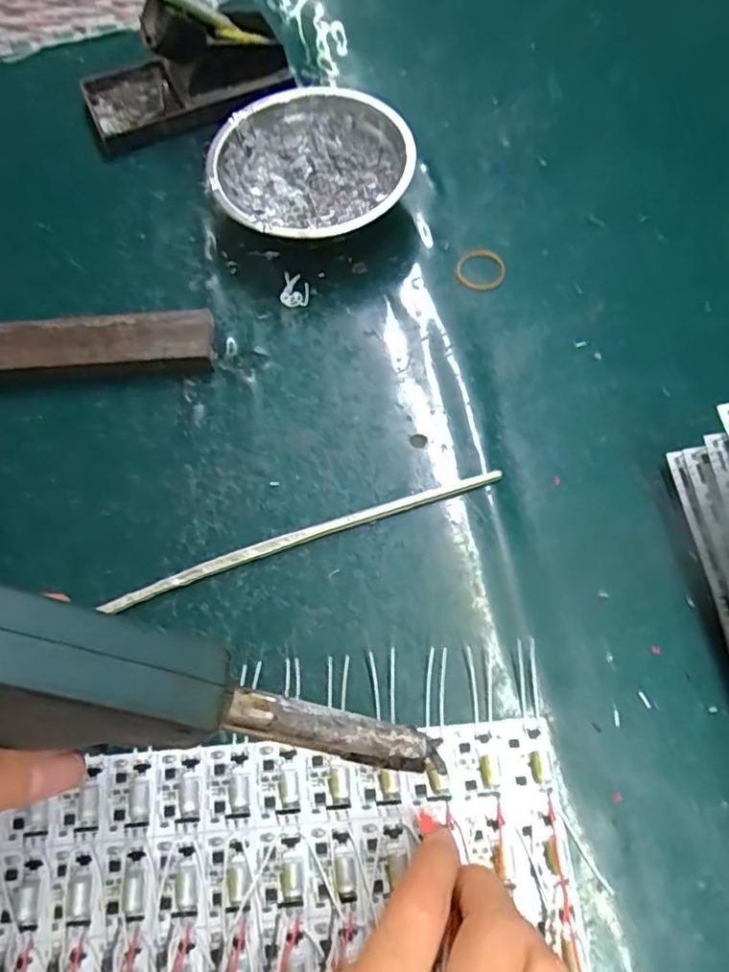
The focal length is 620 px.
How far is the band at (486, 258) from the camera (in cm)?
39.5
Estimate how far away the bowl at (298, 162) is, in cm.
40.9
